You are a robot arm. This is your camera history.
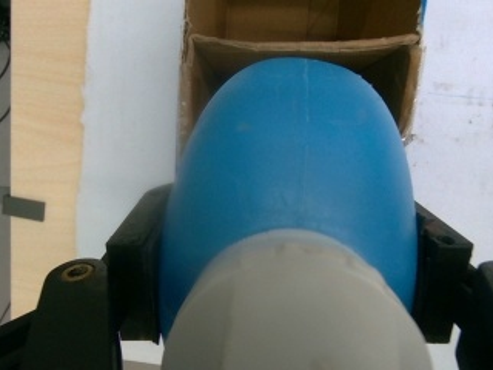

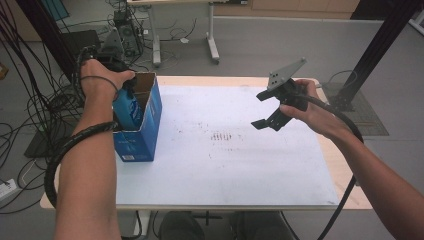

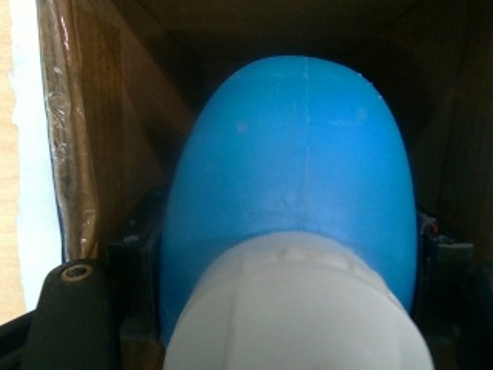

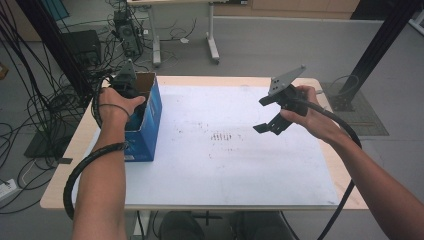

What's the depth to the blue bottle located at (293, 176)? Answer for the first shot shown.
Approx. 71 millimeters.

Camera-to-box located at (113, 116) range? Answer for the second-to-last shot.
Approx. 88 millimeters.

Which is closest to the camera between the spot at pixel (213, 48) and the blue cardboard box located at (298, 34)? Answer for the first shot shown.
The spot at pixel (213, 48).

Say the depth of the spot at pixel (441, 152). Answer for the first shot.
Approx. 306 millimeters.

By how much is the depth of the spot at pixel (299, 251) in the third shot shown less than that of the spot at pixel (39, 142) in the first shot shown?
274 millimeters.

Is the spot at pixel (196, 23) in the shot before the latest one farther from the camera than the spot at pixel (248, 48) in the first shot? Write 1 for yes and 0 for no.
0

